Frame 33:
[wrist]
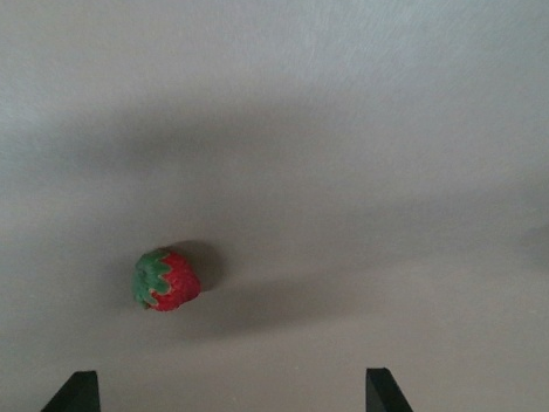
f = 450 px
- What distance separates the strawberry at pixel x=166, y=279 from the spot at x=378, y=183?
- 11.7 cm.
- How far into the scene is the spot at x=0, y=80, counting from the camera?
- 22.1 cm.
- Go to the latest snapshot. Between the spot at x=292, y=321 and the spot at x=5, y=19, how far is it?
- 21.2 cm.
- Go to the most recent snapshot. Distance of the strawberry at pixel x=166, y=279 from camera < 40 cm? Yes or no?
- Yes.
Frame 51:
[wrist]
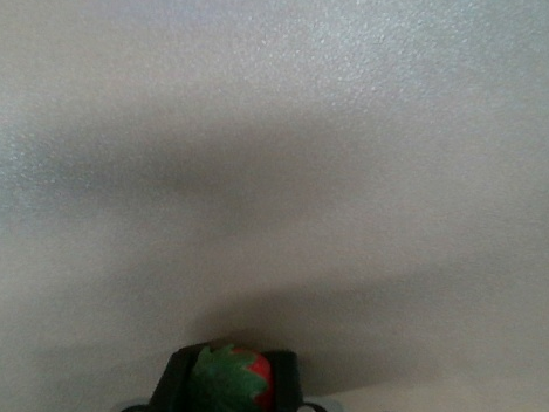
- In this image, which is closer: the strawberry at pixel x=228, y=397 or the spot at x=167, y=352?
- The strawberry at pixel x=228, y=397.
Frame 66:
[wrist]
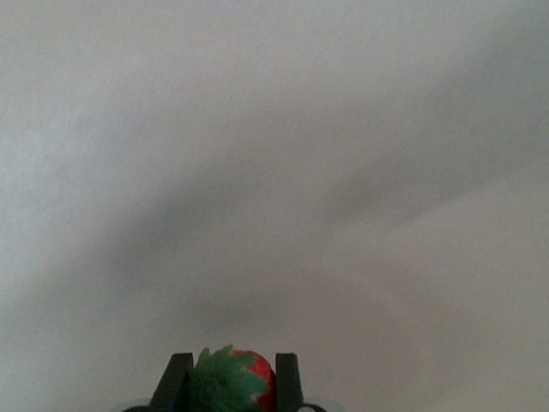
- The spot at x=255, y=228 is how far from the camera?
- 25.6 cm.
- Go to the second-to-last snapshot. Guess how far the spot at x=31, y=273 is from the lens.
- 14.6 cm.
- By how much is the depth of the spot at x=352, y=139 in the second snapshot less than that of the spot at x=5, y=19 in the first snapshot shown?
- 7.7 cm.
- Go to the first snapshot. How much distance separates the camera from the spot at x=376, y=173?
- 23.1 cm.
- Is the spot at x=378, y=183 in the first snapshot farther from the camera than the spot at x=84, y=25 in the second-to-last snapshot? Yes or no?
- Yes.
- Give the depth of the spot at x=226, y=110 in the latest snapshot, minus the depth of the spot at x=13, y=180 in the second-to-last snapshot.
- 9.3 cm.
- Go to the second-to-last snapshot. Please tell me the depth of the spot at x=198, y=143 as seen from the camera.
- 13.6 cm.
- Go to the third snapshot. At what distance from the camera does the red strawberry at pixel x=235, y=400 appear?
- 13.3 cm.
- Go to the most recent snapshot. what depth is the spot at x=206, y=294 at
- 27.4 cm.
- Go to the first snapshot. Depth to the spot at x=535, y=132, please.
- 22.4 cm.
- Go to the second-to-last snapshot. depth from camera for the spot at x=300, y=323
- 15.0 cm.
